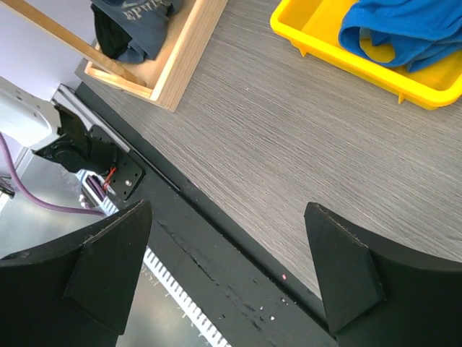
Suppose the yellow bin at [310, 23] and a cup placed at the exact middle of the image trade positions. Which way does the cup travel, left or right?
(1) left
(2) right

2

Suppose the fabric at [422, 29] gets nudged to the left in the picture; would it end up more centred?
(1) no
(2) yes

2

